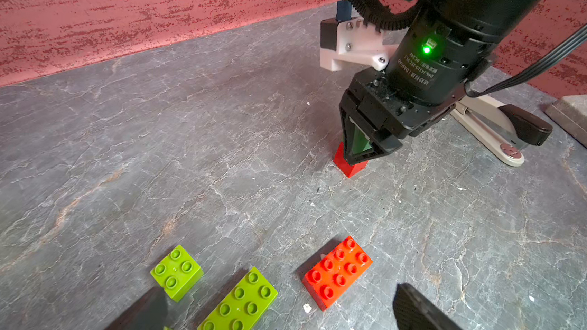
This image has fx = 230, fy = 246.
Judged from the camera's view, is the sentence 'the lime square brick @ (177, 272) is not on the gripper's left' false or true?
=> false
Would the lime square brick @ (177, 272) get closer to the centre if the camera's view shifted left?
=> yes
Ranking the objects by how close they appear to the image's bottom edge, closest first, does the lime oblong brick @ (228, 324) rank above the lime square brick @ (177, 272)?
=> yes
